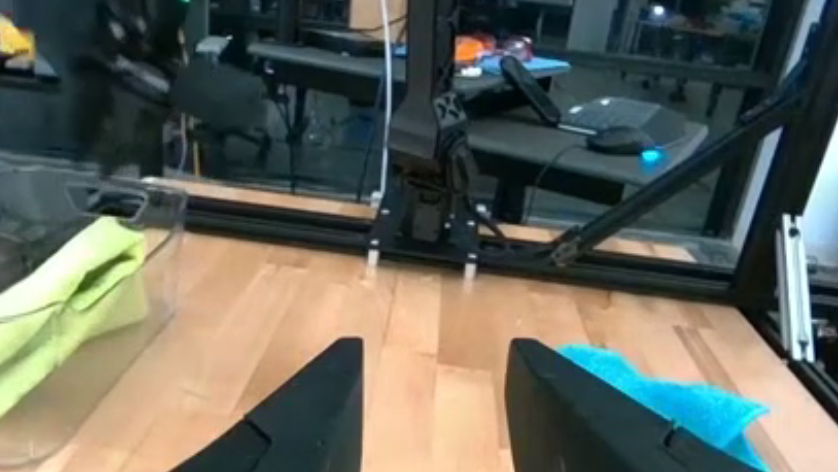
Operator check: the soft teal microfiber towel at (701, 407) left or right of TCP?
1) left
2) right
2
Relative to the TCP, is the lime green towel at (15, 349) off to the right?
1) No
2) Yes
1
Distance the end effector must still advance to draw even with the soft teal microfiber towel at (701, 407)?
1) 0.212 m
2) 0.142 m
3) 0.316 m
3
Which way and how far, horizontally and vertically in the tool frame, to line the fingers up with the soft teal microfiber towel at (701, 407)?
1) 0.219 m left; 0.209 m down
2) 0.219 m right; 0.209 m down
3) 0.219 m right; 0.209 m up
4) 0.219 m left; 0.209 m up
2
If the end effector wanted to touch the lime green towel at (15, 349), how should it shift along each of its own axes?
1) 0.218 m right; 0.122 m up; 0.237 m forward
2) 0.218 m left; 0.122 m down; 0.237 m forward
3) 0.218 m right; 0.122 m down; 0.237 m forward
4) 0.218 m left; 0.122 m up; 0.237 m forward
2
